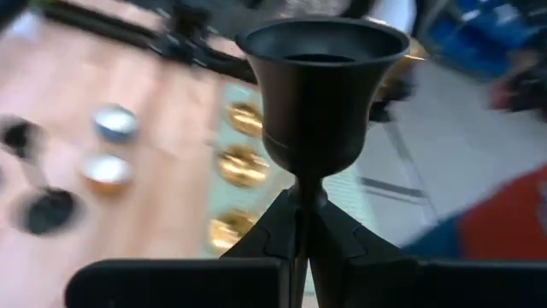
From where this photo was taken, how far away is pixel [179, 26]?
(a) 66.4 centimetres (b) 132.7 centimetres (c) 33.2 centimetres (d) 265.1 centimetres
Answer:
a
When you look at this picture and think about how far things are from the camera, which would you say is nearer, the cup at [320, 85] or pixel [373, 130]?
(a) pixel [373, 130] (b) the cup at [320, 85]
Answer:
b
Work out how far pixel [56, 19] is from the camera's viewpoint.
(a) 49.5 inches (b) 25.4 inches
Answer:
b
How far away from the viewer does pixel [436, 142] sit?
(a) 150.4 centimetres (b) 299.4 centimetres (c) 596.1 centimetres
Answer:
b
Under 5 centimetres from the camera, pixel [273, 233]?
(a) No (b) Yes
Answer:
a
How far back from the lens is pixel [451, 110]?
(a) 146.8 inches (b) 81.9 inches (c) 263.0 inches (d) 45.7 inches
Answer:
a
